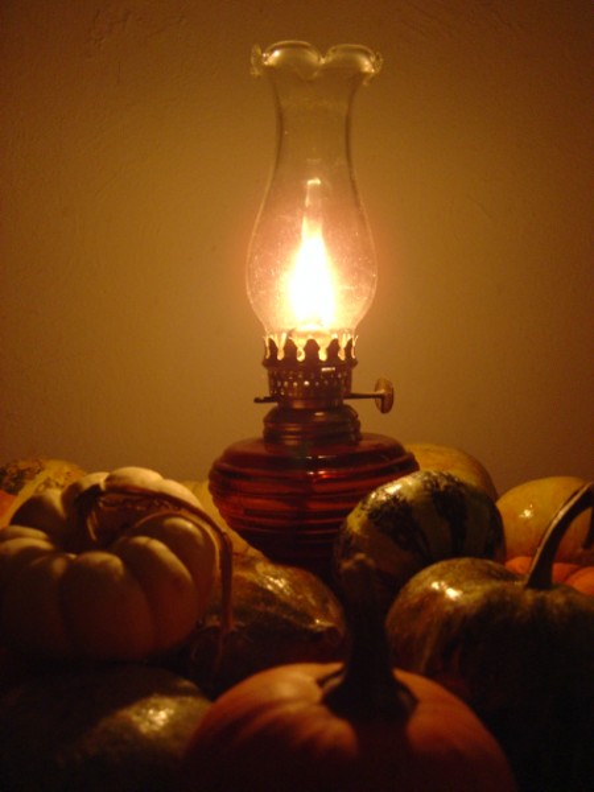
1. For my lab report, what is the width of the pumpkin stem at x=366, y=655? Use a full sentence.
For the pumpkin stem at x=366, y=655, the width is 0.9 inches.
2. Which has the bigger maximum extent, the pumpkin stem at x=366, y=655 or the oil lamp? Use a full sentence.
Out of the pumpkin stem at x=366, y=655 and the oil lamp, the one that is bigger in person is the oil lamp.
3. Hey, how wide's the flame? Use a full sentence.
The breadth of the flame is about 0.9 inches.
